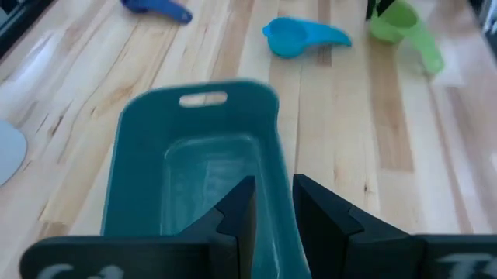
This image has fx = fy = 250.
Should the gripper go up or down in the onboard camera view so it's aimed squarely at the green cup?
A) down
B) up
B) up
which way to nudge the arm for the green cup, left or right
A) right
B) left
A) right
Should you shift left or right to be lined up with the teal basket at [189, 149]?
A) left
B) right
A) left
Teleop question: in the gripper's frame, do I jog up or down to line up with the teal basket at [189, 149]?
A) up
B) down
B) down
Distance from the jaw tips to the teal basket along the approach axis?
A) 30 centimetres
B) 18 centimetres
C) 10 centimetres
B) 18 centimetres
